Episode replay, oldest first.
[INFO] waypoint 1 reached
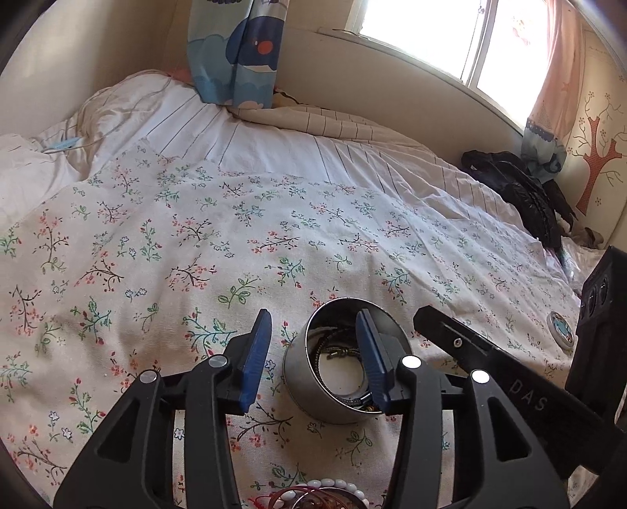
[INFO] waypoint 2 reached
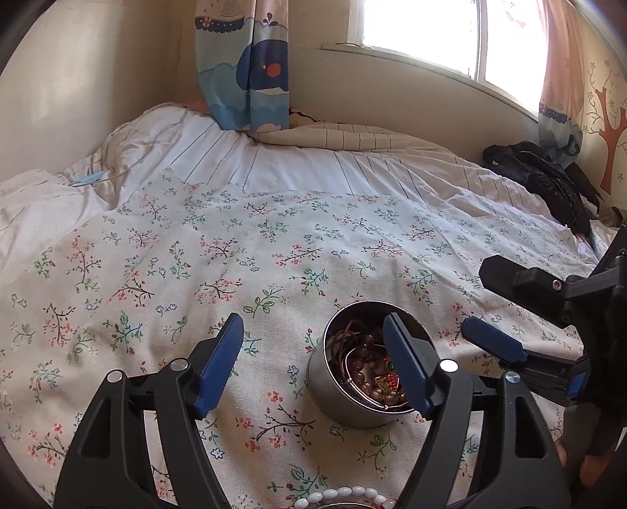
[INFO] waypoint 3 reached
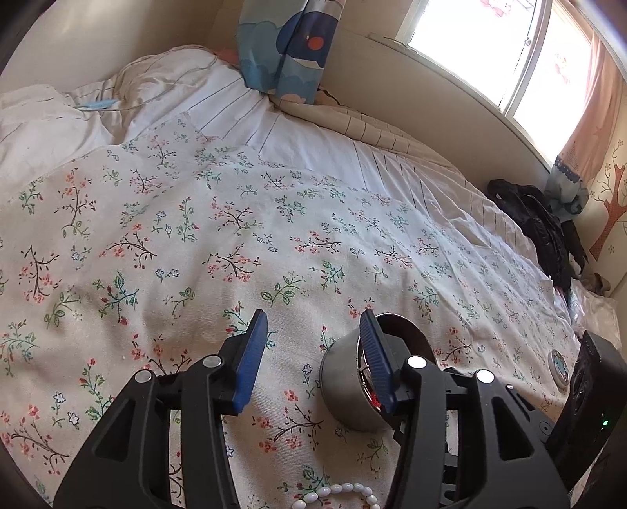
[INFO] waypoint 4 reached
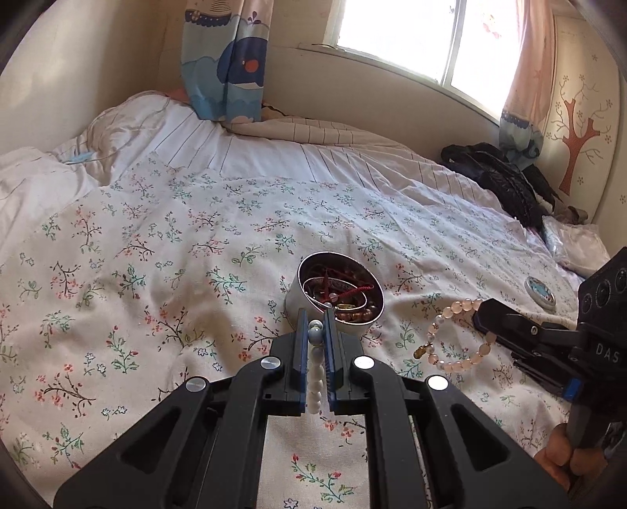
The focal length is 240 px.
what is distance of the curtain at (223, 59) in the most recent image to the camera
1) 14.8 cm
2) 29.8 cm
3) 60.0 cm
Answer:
3
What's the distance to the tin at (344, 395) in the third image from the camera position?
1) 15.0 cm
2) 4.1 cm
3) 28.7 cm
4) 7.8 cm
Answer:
1
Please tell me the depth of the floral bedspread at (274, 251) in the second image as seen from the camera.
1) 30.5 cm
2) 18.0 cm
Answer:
1
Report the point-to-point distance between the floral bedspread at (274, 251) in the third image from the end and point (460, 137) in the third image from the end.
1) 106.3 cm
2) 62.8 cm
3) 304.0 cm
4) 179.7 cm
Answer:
1
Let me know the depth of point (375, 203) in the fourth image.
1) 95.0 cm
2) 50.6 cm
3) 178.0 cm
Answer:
2
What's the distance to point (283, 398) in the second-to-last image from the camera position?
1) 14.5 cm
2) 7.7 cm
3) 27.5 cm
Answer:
1
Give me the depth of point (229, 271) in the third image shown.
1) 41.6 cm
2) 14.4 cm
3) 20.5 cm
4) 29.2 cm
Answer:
3
